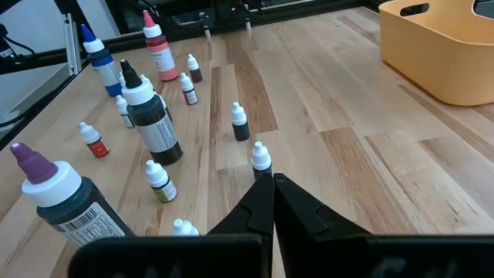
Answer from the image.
How far do the arm's fingertips sit from the small white-capped bottle near (184, 228) (cm)? Round it. Reply in plain English.
Answer: Distance from the fingertips to the small white-capped bottle near (184, 228): 10 cm.
which way to nudge the arm for the yellow bin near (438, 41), left or right
Use a full sentence.
Answer: Relative to my fingers, the yellow bin is on my right.
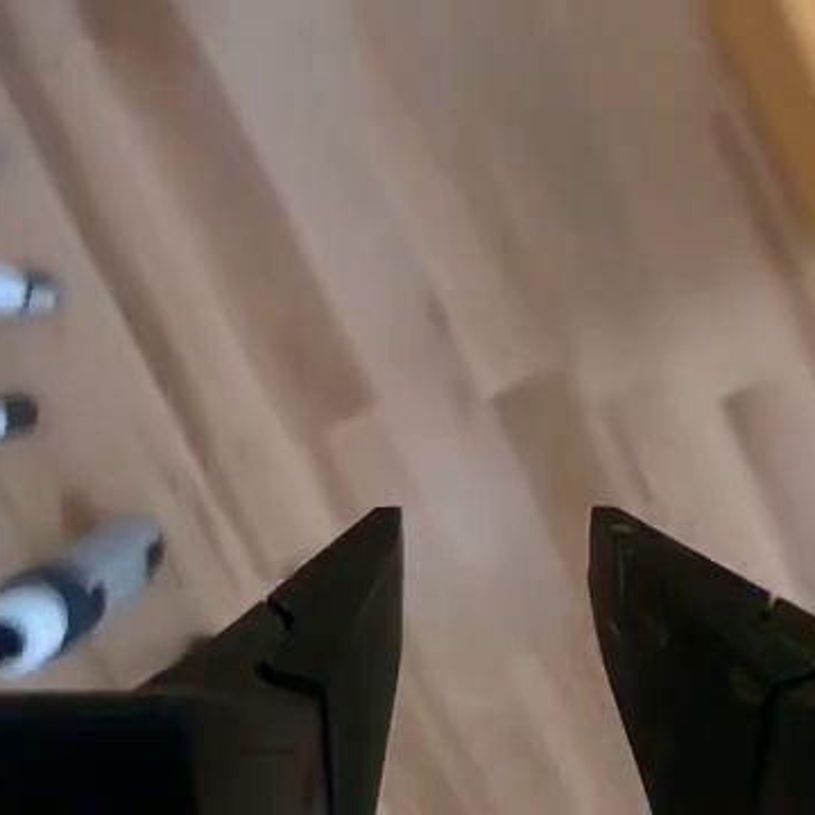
How far do the arm's fingertips sit from the small bottle near (55, 598) (cm)? Round it. Reply in plain English.
Answer: Distance from the fingertips to the small bottle near (55, 598): 21 cm.
which way to nudge the arm for the tiny white-capped bottle near (5, 293), left or right
Use a full sentence.
Answer: Relative to my fingers, the tiny white-capped bottle near (5, 293) is on my left.
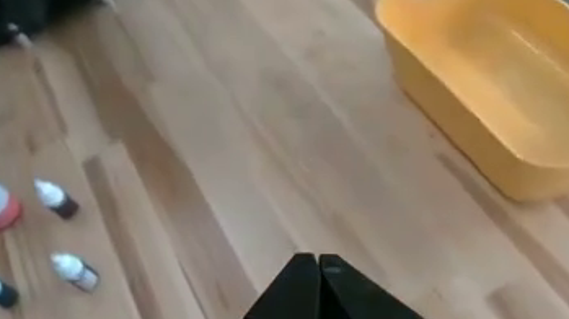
How far do the arm's fingertips sit from the yellow bin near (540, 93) (cm)? Round it. Tell me briefly.
Answer: Distance from the fingertips to the yellow bin: 40 cm.
which way to nudge the arm for the small bottle near (72, 269), left or right
Use a full sentence.
Answer: Relative to my fingers, the small bottle near (72, 269) is on my left.
